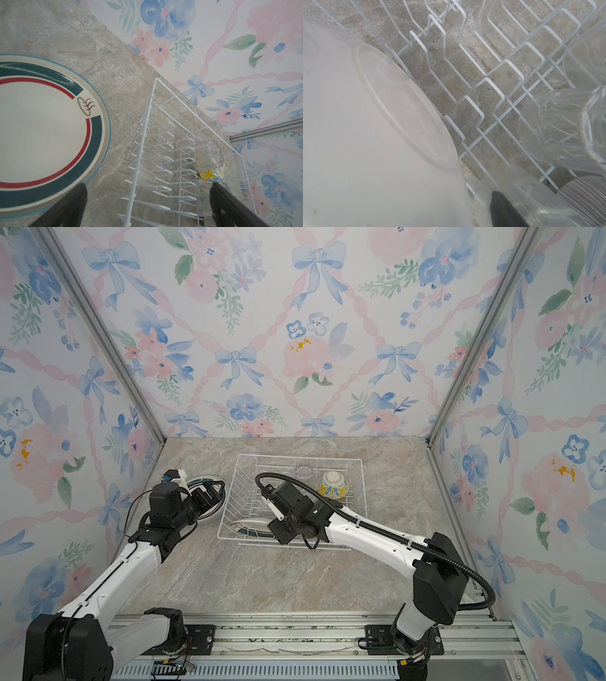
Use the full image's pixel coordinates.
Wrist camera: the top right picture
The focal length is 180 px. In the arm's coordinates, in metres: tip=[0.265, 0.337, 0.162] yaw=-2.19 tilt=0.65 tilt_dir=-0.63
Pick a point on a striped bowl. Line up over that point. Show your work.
Striped bowl: pixel (597, 202)
Where the gripper would land: (434, 161)
Offset right in the picture ≈ 0.159 m
Offset up in the picture ≈ -0.029 m
Picture right, in the arm's axes = (cos(yaw), sin(yaw)) = (cos(-2.19), sin(-2.19)) = (-0.580, -0.814)
Picture up, in the arm's axes = (-sin(yaw), cos(yaw)) = (0.814, -0.580)
Move = offset right · picture right + offset up · picture up = 0.159 · (-0.580, -0.814) + (-0.029) · (0.814, -0.580) = (-0.116, -0.113) m
Goal = tip + move = (0.265, 0.337) + (-0.116, -0.113) = (0.149, 0.224) m
Length of the move = √((-0.116)² + (-0.113)²) = 0.162 m
Lined up before the move (within 0.02 m)? 0.162 ≥ 0.02, so no
